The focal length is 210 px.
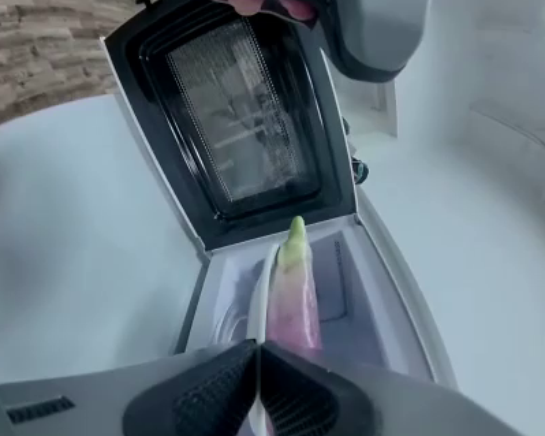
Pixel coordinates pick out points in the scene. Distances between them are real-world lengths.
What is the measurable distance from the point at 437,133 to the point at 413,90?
2.037ft

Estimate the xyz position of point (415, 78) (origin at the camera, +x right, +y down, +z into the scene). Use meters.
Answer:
(1.503, -1.499, 1.759)

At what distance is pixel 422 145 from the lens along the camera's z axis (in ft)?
7.253

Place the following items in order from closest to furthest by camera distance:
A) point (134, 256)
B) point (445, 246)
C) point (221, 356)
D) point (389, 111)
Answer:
point (221, 356) → point (134, 256) → point (445, 246) → point (389, 111)

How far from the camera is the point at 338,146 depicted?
246mm

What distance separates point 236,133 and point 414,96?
2585 mm

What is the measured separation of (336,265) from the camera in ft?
1.076

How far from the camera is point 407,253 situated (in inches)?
50.13

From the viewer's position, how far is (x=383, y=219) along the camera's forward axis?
159.0 centimetres

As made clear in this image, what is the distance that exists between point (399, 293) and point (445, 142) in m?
2.959

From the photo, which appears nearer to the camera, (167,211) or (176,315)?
(176,315)

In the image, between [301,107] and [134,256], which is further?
[301,107]

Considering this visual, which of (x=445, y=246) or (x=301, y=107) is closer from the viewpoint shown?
(x=301, y=107)

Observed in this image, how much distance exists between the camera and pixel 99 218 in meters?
0.170

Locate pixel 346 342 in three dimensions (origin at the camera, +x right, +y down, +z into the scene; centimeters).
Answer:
(16.1, 26.1, 38.1)

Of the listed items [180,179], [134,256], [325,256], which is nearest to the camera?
[134,256]

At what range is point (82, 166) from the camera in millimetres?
162

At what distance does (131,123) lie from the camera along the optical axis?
247 mm

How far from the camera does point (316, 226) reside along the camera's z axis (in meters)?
0.291

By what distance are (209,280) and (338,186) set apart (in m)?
0.224

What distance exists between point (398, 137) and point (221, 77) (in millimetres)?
2637

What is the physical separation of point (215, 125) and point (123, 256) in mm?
192

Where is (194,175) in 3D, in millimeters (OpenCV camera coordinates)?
(-107, -60, 276)
